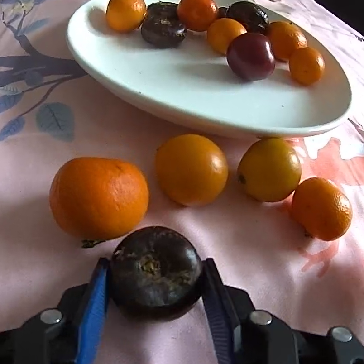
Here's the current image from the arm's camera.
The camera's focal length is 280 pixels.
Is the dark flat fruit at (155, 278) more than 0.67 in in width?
Yes.
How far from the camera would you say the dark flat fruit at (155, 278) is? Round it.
Somewhere near 11 cm.
